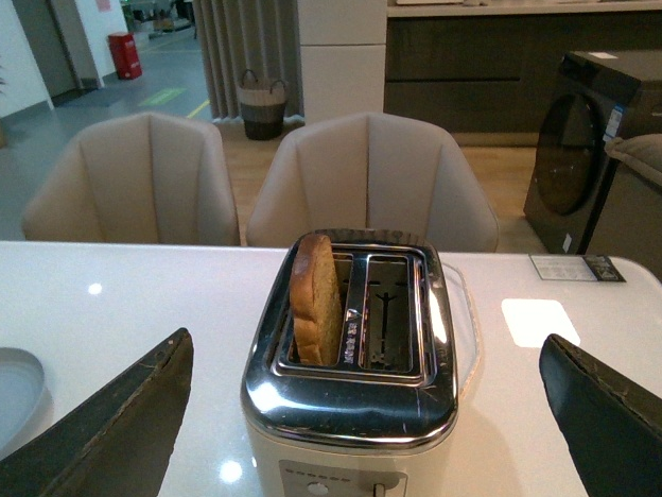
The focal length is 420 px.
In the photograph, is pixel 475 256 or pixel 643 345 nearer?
pixel 643 345

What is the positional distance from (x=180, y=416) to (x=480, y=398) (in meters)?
0.47

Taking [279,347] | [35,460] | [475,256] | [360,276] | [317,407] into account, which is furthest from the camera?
[475,256]

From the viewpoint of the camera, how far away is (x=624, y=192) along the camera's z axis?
1.49 m

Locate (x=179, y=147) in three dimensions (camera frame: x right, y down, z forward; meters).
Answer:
(-0.334, -0.224, 0.932)

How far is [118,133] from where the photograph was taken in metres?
0.94

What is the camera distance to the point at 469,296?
62.7 cm

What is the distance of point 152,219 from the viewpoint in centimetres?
99.0

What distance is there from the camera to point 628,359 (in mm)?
547

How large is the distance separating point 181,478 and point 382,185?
0.66 meters

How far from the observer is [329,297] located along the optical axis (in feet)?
1.16

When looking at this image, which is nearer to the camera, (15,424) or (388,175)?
(15,424)

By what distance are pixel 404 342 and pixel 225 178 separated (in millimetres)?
661

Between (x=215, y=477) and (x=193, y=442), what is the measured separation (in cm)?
5.1

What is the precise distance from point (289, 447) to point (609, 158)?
1746 mm

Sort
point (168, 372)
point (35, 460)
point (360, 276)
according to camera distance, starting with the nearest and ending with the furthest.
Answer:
point (35, 460)
point (168, 372)
point (360, 276)

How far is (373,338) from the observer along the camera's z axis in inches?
17.18

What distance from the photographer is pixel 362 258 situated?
41.0 cm

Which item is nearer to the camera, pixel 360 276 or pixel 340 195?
pixel 360 276

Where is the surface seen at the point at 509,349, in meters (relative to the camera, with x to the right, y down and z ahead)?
(0.238, 0.135, 0.558)

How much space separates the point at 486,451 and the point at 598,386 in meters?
0.42

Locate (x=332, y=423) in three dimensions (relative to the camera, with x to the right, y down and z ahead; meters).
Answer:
(0.001, 0.108, 0.259)

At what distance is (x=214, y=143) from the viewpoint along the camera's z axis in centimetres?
91.7
